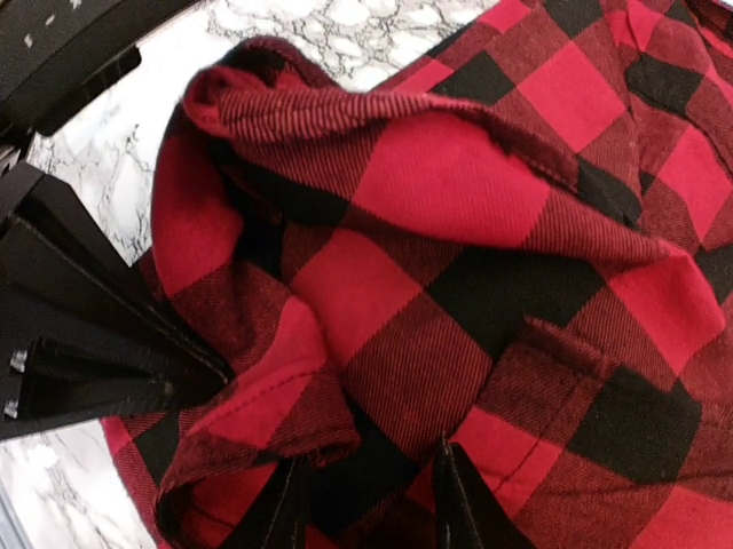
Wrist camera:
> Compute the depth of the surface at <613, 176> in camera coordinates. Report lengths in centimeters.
Maybe 13.1 centimeters.
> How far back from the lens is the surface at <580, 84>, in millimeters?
Depth: 138 millimeters.
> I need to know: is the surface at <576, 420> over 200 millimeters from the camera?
no
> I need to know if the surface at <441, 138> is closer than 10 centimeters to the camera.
yes
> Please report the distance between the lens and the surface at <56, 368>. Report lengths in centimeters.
About 9.3 centimeters from the camera.
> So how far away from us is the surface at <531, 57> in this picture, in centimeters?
Looks like 14.2 centimeters.
